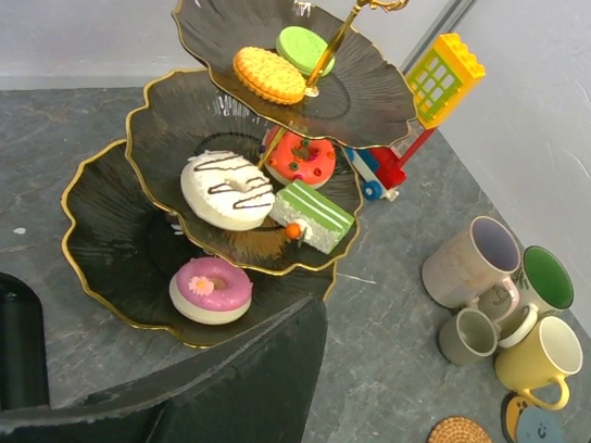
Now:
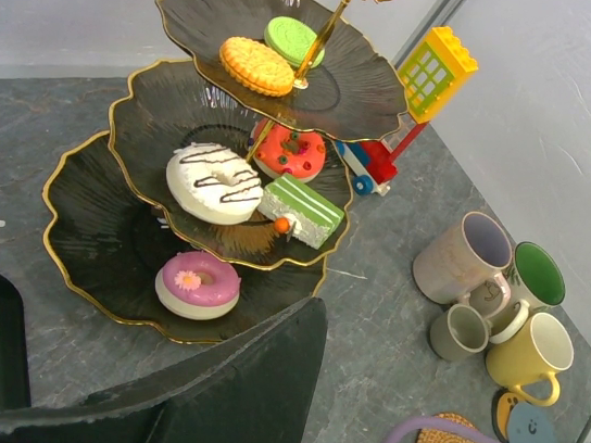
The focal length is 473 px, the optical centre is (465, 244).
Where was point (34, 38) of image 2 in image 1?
[53, 50]
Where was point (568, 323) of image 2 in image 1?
[577, 326]
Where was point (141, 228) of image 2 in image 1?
[155, 234]
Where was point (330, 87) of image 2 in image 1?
[341, 95]
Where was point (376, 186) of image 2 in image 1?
[385, 191]
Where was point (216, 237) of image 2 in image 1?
[229, 243]
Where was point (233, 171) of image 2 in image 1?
[245, 177]
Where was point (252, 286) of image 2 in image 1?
[264, 291]
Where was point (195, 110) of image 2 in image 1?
[208, 118]
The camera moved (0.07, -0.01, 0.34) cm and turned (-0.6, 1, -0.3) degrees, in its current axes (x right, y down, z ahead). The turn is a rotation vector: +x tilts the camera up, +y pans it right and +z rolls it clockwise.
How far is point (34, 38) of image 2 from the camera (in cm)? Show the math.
In image 1: (53, 50)
Lens distortion: small
Without the rotation = (53, 50) rotated by (0.6, -1, 0.3) degrees = (37, 39)
Parallax in x = 37 - 34 = 3 px, too small to triangulate
Depth by eye ~ 45.9 cm
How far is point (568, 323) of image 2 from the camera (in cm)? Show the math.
In image 1: (577, 326)
Lens distortion: small
Without the rotation = (577, 326) rotated by (0.6, -1, 0.3) degrees = (568, 321)
Parallax in y = 321 - 323 = -2 px, too small to triangulate
Depth by eye ~ 85.8 cm
